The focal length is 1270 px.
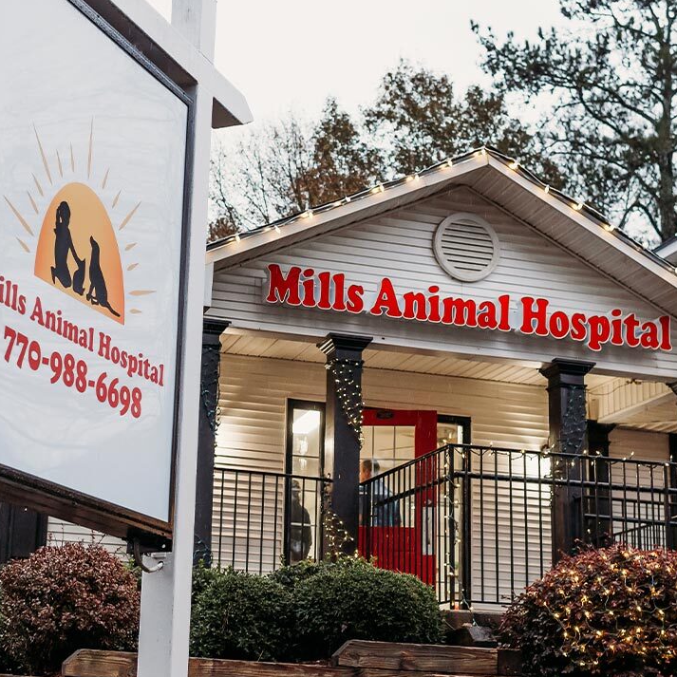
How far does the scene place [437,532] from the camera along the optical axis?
1118cm

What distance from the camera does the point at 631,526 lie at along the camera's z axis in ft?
51.7

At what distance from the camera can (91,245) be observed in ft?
16.9

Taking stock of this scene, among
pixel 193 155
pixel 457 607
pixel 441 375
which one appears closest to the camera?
pixel 193 155

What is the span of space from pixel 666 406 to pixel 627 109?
16.3 m

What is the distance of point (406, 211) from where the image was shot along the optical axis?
13600 mm

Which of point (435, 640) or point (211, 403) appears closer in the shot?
point (435, 640)

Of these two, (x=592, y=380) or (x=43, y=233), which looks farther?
(x=592, y=380)

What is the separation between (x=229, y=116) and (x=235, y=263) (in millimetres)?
6046

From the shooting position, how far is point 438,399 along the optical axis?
51.5ft

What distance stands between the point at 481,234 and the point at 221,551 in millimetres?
4602

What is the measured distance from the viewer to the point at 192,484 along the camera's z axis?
5.95 m

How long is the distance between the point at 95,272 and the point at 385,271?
8329 mm

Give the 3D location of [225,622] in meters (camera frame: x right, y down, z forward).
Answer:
(-0.82, 2.07, 9.21)

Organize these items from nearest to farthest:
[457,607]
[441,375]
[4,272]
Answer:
1. [4,272]
2. [457,607]
3. [441,375]

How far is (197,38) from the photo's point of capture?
6.34 m

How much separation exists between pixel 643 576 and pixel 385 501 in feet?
12.5

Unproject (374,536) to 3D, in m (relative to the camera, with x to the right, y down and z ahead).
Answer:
(0.37, 2.04, 13.00)

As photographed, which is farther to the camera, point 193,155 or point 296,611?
point 296,611

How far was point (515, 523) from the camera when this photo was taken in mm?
15689

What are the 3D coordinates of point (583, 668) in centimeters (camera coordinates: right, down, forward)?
(167, 225, 856)

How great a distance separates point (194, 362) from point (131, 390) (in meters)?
0.61

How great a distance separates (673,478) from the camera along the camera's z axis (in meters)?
16.2
